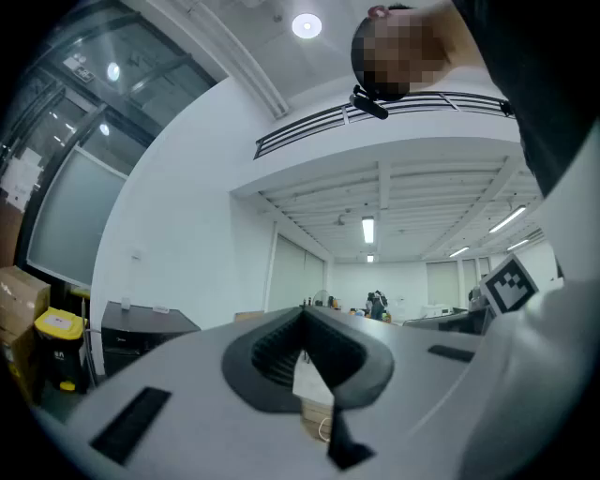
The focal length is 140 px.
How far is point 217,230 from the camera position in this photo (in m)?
1.593

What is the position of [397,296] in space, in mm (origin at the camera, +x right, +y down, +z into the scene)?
(3727, 2282, 4684)

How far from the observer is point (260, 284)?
220.5cm

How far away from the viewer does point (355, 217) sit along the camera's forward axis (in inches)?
101.03

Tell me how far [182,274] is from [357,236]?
3.558 meters

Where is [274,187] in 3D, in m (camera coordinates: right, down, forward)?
(-0.413, -0.765, 2.047)

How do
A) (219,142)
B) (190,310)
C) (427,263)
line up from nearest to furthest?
1. (190,310)
2. (219,142)
3. (427,263)

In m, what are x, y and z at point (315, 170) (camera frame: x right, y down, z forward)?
(0.140, -0.689, 1.338)

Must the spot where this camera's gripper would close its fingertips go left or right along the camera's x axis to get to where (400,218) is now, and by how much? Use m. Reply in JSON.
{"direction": "right", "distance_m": 1.911}

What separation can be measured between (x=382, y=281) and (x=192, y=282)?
235.36 inches

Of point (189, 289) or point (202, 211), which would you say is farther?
point (202, 211)

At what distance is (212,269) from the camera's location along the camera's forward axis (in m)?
1.491

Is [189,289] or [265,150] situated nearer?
[189,289]

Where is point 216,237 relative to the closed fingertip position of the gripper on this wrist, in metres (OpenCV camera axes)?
(-1.052, -0.063, 1.465)

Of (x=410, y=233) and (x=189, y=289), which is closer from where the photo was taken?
(x=189, y=289)

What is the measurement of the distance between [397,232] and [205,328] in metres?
3.919

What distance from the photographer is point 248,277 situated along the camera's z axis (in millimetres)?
2006

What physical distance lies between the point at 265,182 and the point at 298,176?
408mm

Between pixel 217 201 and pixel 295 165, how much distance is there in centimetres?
108.0

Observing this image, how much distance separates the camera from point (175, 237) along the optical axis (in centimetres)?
114.1

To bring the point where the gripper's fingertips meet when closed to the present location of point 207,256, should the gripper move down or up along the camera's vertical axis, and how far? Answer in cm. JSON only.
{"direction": "down", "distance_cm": 15.5}

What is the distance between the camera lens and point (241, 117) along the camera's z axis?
1.877m

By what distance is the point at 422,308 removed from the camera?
4.129 m

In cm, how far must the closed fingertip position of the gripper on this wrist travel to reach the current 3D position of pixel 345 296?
602.6

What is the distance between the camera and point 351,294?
5337 millimetres

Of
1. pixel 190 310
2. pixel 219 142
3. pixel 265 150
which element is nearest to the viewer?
pixel 190 310

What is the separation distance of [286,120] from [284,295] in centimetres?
373.1
